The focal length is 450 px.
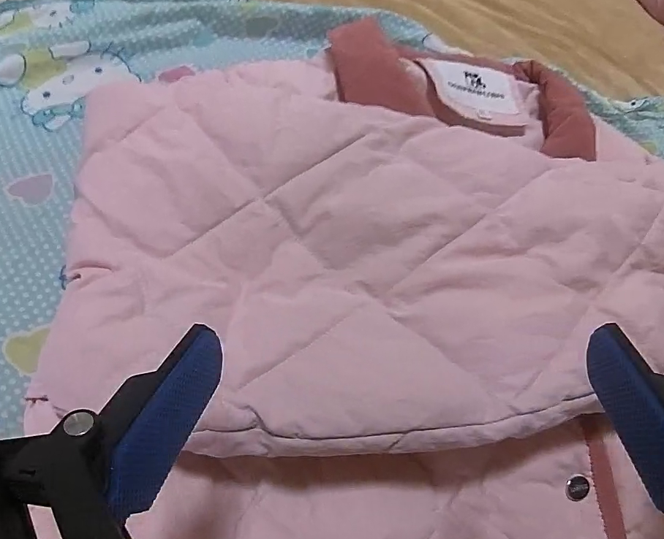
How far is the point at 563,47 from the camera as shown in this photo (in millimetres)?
469

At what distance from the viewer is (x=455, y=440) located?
0.527 ft

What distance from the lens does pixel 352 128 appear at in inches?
8.84

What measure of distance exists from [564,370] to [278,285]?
0.416 feet

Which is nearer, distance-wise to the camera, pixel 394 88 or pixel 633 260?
pixel 633 260

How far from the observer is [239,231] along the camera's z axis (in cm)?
19.9

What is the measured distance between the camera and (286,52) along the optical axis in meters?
0.35

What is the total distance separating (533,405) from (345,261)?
0.10 metres

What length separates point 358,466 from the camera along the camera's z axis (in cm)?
19.0

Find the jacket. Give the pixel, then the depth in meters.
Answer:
(387, 254), 0.195 meters

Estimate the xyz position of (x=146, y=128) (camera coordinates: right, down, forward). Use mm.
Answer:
(-96, -67, 208)

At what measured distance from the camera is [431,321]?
0.584 ft

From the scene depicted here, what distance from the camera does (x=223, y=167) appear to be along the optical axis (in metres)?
0.21

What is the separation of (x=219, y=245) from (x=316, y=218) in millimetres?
46

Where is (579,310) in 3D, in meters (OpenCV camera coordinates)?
(0.115, 0.022, 0.189)

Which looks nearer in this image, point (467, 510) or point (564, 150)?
point (467, 510)

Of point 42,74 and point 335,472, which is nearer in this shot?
point 335,472

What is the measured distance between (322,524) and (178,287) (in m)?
0.12
